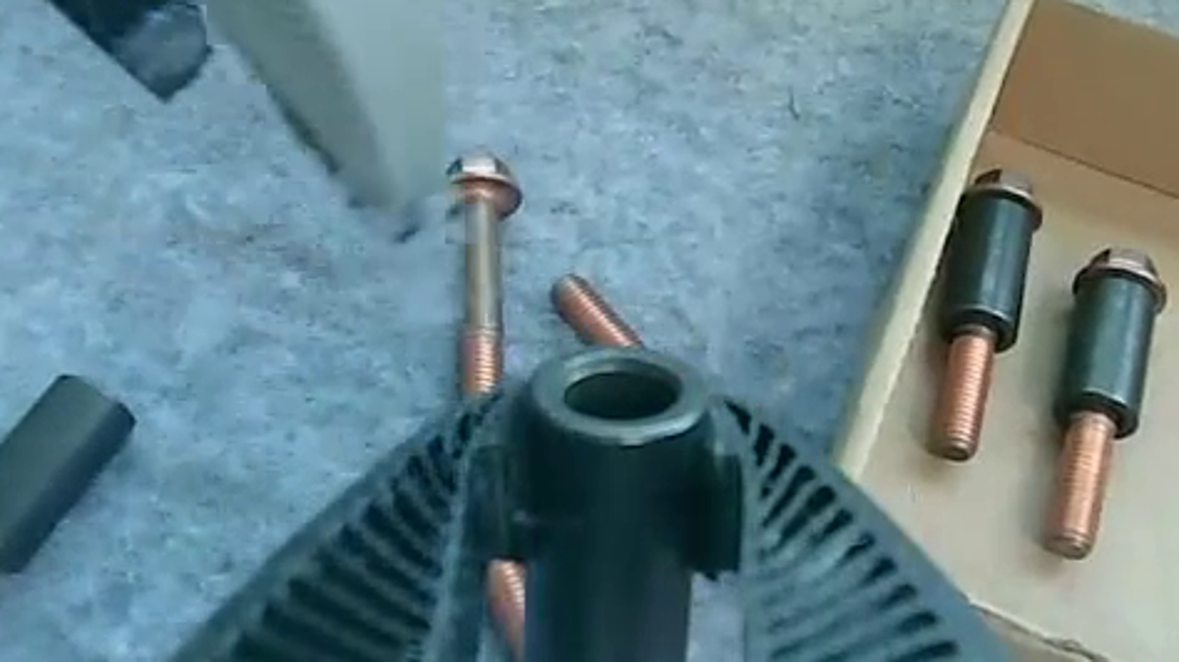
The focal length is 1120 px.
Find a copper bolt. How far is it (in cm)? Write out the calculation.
Position in the image: (1088, 439)
Opposite edges: (1067, 555), (1095, 411)
Size in pixels = √((1095 - 1067)² + (555 - 411)²) = 147 px
True size ≈ 3.2 cm
Depth = focal length × true size / size in pixels = 1120 × 3.2 / 147 = 24.4 cm
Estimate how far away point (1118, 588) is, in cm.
23.2
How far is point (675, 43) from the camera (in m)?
0.323
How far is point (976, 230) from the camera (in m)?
0.266
